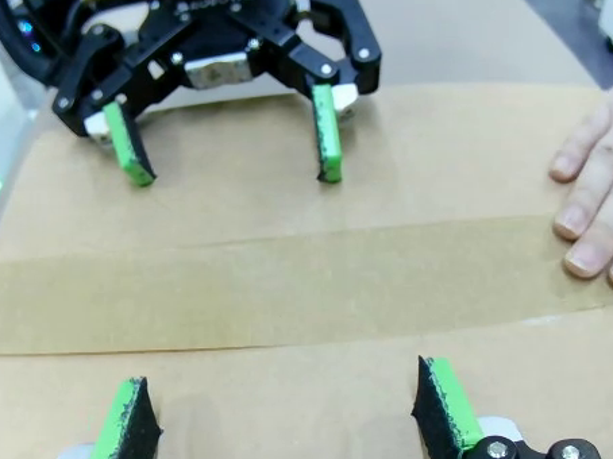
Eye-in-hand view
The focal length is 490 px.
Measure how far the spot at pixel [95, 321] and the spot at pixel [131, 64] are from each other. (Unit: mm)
About 124 mm.
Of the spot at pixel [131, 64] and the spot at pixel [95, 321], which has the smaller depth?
The spot at pixel [95, 321].
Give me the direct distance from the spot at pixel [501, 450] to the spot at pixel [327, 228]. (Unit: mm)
About 122 mm.
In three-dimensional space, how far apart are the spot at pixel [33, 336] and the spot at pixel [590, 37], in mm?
About 2772 mm.
